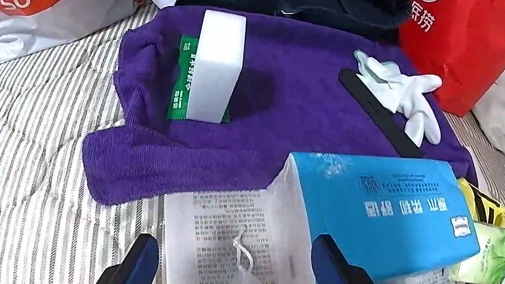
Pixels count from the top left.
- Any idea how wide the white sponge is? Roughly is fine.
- It's about 3 centimeters across.
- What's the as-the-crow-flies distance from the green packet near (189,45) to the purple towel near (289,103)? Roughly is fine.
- Just about 13 centimeters.
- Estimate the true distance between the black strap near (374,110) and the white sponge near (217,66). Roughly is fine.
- They're about 20 centimeters apart.
